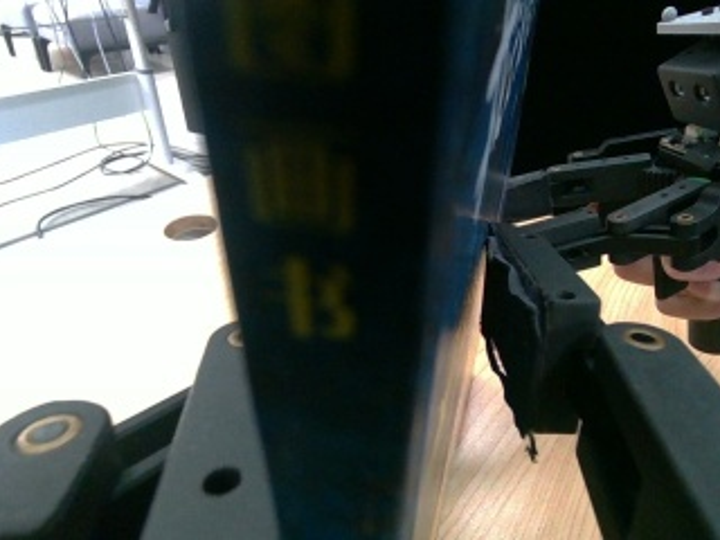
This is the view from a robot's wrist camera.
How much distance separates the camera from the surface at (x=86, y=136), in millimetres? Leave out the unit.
2235
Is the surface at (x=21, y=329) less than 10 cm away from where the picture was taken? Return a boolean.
False
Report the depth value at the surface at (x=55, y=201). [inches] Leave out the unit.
73.8
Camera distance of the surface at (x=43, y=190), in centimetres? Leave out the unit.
195.3
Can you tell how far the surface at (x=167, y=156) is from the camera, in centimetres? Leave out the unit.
208.0
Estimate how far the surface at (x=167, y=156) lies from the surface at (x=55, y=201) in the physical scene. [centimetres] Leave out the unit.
44.9
